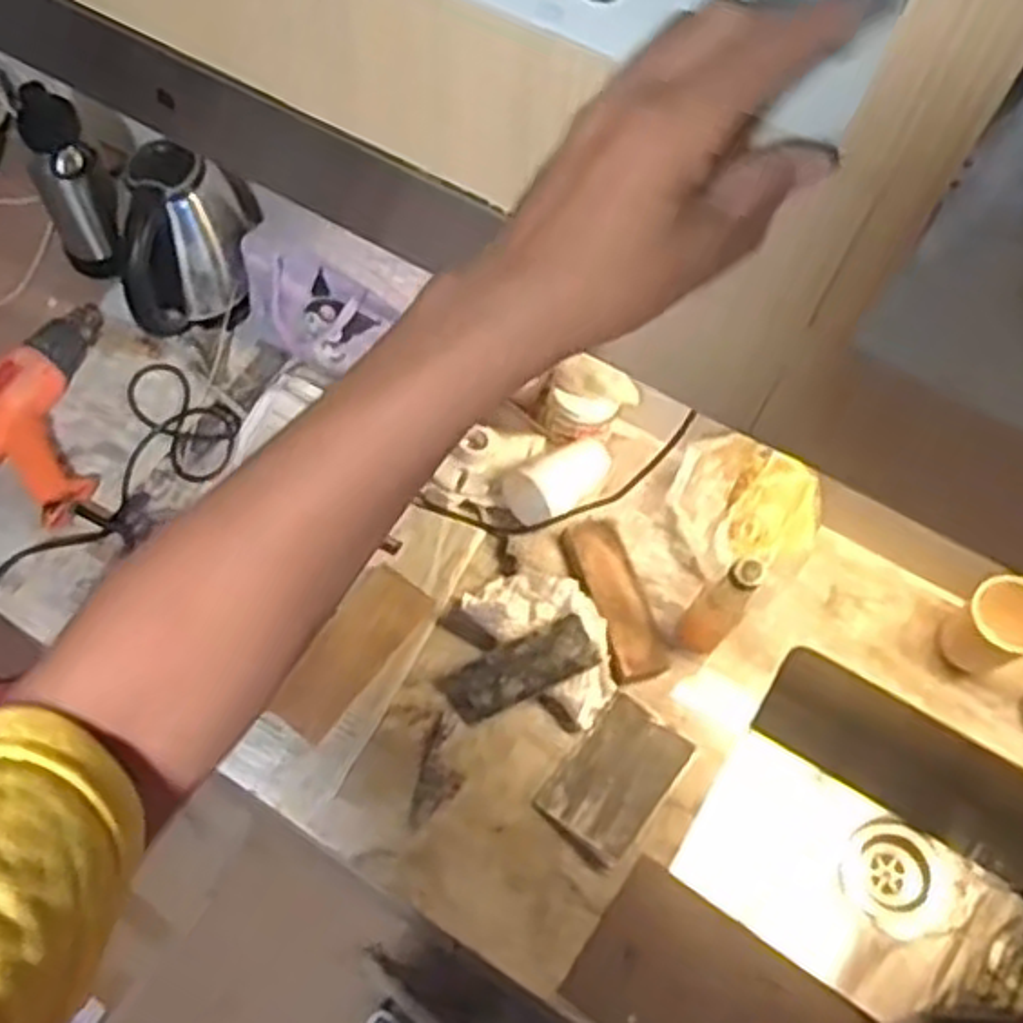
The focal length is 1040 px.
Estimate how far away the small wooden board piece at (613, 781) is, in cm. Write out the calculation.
Edges: (669, 726), (576, 849)
Real size across the view ~ 15.9 cm
Size in pixels = sqrt((669 - 576)**2 + (849 - 726)**2) = 154 px
Depth = focal length * real size / size in pixels = 1040 * 15.9 / 154 = 107.4 cm
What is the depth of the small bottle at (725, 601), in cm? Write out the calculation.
Edges: (757, 559), (684, 651)
Real size across the view ~ 11.8 cm
Size in pixels = sqrt((757 - 684)**2 + (651 - 559)**2) = 117 px
Depth = focal length * real size / size in pixels = 1040 * 11.8 / 117 = 104.9 cm
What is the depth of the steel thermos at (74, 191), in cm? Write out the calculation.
Edges: (32, 82), (115, 276)
Real size across the view ~ 25.6 cm
Size in pixels = sqrt((115 - 32)**2 + (276 - 82)**2) = 211 px
Depth = focal length * real size / size in pixels = 1040 * 25.6 / 211 = 126.2 cm
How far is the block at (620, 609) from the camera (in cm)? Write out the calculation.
Edges: (582, 520), (648, 679)
Real size across the view ~ 18.7 cm
Size in pixels = sqrt((648 - 582)**2 + (679 - 520)**2) = 172 px
Depth = focal length * real size / size in pixels = 1040 * 18.7 / 172 = 113.1 cm
